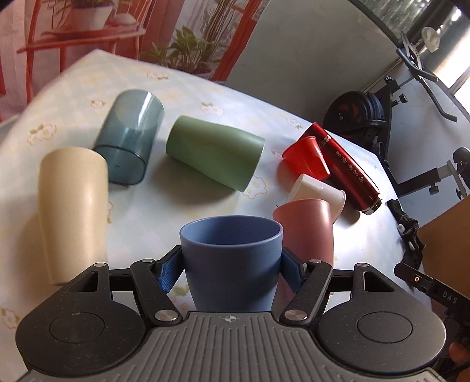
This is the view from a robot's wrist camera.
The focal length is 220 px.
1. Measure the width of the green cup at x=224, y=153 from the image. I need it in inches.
The green cup at x=224, y=153: about 2.3 in.
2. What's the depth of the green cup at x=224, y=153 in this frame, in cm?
The depth is 23.1 cm.
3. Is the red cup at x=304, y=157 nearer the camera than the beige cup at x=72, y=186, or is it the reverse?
It looks like the beige cup is nearer.
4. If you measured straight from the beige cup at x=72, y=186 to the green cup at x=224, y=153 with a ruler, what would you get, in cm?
roughly 15.3 cm
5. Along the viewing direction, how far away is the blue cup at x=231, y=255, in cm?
10.2 cm or so.
